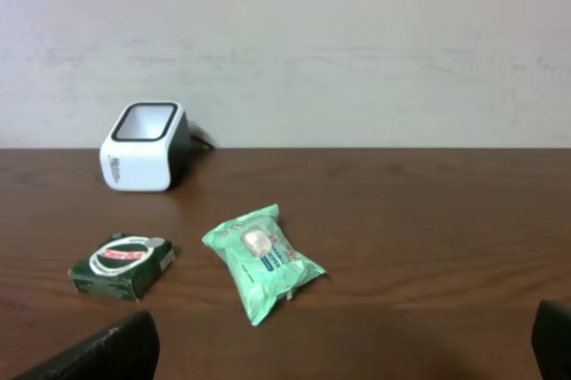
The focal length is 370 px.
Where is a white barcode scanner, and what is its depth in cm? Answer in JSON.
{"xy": [145, 149], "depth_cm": 46.0}
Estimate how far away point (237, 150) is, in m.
0.60
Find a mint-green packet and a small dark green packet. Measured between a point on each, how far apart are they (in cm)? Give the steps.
Mint-green packet: at (272, 269), depth ≈ 31.4 cm
Small dark green packet: at (123, 268), depth ≈ 32.1 cm
Difference across the image ≈ 13.2 cm
Depth difference = 32.1 - 31.4 = 0.7 cm
Total distance = √(difference across the image² + depth difference²) = √(13.2² + 0.7²) = 13.2 cm
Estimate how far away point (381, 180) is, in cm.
51.6
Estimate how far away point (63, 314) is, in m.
0.31
